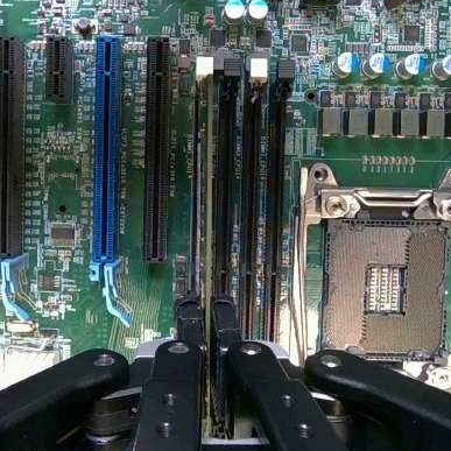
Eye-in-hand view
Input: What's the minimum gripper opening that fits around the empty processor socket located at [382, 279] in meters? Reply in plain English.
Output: About 0.049 m, judging by the image.
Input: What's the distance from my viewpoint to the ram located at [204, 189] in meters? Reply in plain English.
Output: Around 0.190 m.
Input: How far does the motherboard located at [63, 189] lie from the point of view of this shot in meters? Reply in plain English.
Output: Close to 0.194 m.
